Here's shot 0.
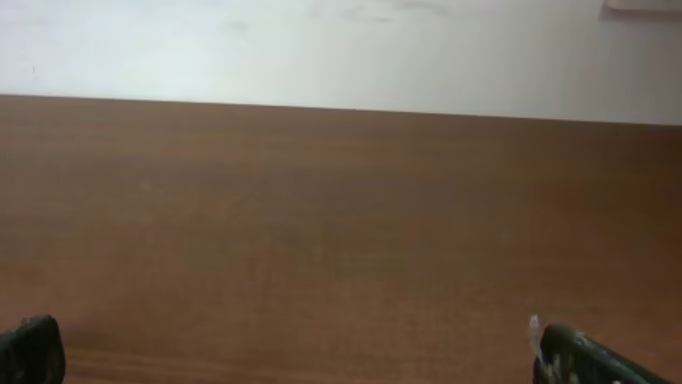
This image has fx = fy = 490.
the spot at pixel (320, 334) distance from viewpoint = 31.7 cm.
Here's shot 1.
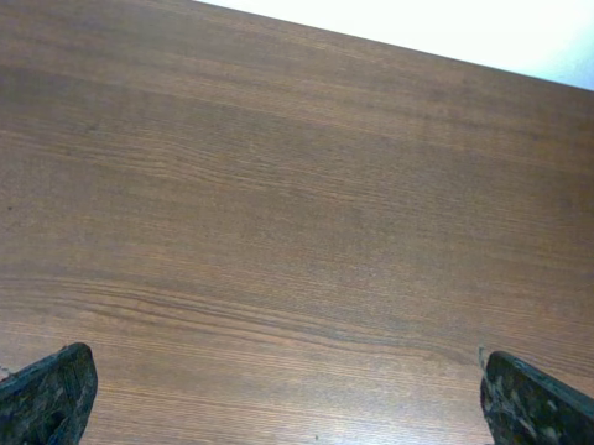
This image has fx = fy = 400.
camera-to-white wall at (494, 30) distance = 53.0 cm.
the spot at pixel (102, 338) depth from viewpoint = 40.5 cm.
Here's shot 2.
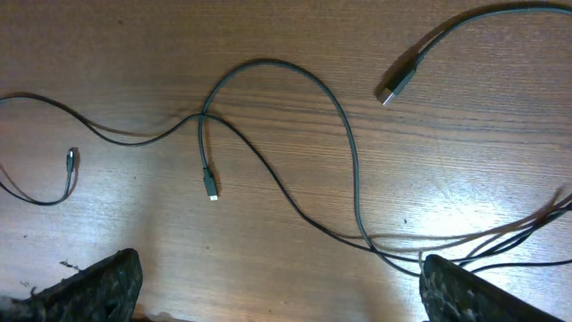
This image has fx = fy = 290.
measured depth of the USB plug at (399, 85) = 25.1 cm.
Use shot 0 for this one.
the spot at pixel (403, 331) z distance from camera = 32.5 cm.
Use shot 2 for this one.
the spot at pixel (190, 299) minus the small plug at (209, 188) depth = 7.9 cm.
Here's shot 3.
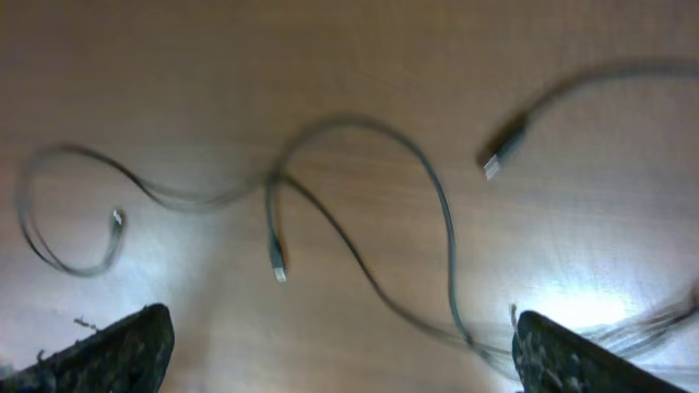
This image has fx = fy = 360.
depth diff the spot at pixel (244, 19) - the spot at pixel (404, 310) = -4.3 cm.
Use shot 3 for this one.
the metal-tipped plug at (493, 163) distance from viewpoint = 27.6 cm.
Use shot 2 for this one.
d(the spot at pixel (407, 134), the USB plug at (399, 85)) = 5.0 cm.
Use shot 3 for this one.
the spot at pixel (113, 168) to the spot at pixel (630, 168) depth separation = 9.6 cm.
